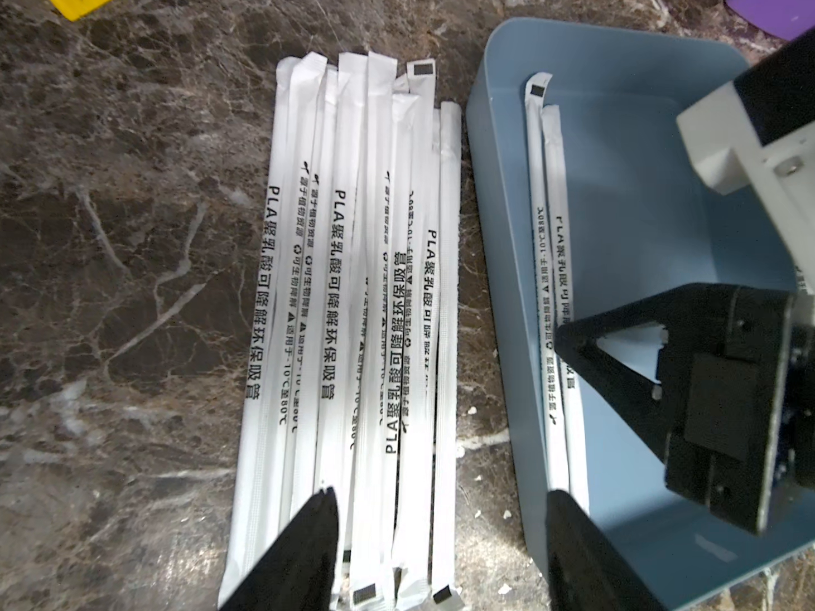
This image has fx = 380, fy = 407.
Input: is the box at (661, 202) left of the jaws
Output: No
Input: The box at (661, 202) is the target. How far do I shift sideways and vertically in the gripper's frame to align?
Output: Right 0.149 meters; up 0.028 meters
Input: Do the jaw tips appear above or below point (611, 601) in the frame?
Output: Above
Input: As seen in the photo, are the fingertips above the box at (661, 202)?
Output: No
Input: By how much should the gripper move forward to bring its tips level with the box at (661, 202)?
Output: 0.181 meters
